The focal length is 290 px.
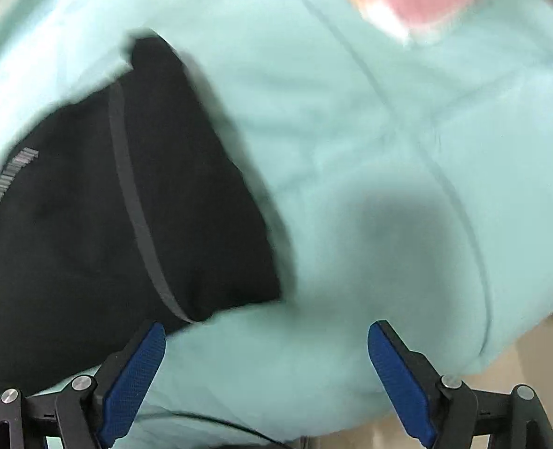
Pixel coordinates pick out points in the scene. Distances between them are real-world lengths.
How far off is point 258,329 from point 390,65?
25.5cm

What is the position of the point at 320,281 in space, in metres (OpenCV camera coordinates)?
(0.032, 0.042, 0.209)

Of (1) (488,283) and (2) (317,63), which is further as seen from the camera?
(2) (317,63)

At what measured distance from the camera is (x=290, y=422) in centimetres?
18.0

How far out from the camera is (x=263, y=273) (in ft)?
0.654

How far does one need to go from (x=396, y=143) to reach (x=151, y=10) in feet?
1.339

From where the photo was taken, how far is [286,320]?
203 millimetres

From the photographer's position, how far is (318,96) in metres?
0.237

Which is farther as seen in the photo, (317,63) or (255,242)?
(317,63)

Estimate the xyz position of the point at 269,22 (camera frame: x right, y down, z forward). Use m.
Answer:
(-0.006, -0.233, 0.274)

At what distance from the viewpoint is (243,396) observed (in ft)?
0.614

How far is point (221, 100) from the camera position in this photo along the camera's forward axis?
0.850ft

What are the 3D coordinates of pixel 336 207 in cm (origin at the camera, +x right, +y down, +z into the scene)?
(4.6, -1.3, 21.7)

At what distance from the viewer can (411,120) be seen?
21.3 cm

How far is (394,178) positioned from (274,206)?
9.7 cm

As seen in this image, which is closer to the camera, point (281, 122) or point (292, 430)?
point (292, 430)

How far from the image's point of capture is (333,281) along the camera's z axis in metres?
0.207

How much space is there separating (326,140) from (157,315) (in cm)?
19.3

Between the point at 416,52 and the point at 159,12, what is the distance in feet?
1.155

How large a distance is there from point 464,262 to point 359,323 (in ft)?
0.313

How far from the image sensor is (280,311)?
205 mm
